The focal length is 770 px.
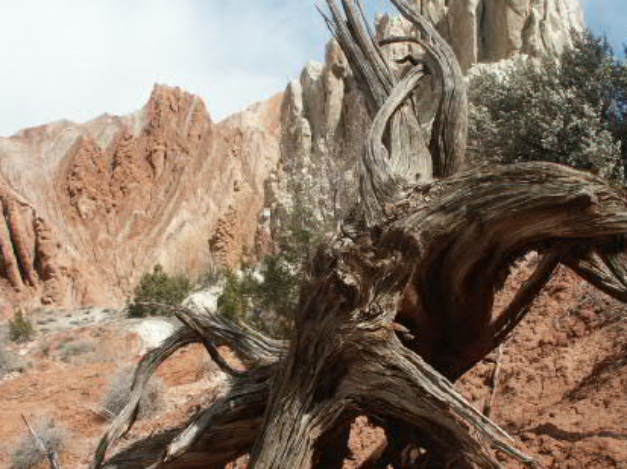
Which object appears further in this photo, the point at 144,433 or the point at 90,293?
the point at 90,293

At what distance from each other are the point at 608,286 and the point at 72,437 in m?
7.83

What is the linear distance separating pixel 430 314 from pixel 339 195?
918cm

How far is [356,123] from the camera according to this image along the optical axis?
16.6 m

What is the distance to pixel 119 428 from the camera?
3840 millimetres

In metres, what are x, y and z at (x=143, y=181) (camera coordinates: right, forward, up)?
(-11.48, 51.94, 3.58)

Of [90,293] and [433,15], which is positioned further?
[90,293]

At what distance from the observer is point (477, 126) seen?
35.1 ft

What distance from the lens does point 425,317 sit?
3.84 m

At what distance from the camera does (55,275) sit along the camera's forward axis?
148 ft

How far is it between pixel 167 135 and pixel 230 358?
136 feet

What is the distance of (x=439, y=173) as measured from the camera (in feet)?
13.5

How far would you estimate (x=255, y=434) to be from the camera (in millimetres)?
3910

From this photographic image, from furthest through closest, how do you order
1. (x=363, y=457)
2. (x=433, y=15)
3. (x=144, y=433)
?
(x=433, y=15) > (x=144, y=433) > (x=363, y=457)

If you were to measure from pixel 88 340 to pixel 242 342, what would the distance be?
2375cm

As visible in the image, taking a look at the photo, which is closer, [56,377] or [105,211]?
[56,377]

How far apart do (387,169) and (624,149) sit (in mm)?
7070

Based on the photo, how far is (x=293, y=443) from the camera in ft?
11.0

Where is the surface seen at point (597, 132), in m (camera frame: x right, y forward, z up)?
(3.42, 9.31, 1.22)

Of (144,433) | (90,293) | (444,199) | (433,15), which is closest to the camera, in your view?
(444,199)

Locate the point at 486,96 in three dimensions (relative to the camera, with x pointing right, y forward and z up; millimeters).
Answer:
(2631, 11766, 2097)

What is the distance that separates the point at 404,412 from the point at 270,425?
61 centimetres

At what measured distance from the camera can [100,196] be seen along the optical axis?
51274 millimetres
